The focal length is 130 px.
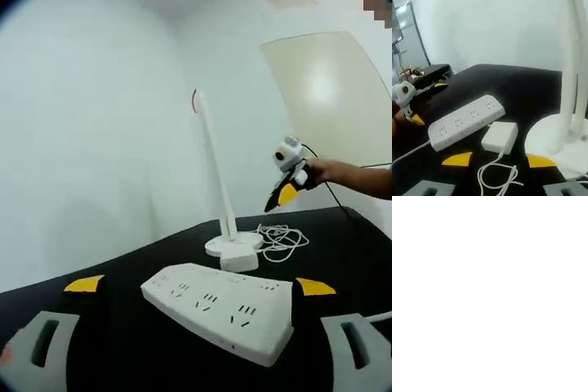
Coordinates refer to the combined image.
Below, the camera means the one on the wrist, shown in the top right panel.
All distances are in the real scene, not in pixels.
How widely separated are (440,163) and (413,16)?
2850 millimetres

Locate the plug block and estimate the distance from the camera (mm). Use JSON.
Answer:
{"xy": [499, 136], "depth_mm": 224}

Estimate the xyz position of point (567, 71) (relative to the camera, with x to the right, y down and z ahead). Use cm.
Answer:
(8.9, -3.1, 12.2)

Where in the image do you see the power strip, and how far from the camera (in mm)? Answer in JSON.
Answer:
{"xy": [465, 122], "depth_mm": 289}

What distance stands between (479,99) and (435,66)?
1625 millimetres

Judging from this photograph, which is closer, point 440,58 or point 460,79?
point 460,79

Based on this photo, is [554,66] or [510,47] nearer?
[554,66]

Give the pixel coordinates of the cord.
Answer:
[498,188]

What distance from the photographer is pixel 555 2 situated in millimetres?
293

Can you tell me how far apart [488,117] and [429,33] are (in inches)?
73.48

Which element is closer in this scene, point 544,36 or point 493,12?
point 544,36

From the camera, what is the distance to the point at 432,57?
2.016m

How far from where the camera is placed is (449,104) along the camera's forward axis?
462mm

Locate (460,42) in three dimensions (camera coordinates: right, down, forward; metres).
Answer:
(-0.260, -0.473, 0.967)

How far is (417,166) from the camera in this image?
9.19 inches

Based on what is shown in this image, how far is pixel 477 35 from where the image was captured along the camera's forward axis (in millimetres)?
745

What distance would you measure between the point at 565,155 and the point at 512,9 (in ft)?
1.855

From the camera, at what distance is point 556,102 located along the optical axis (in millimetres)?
292

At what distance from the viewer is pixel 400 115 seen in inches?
13.60

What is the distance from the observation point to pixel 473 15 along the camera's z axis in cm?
66.4
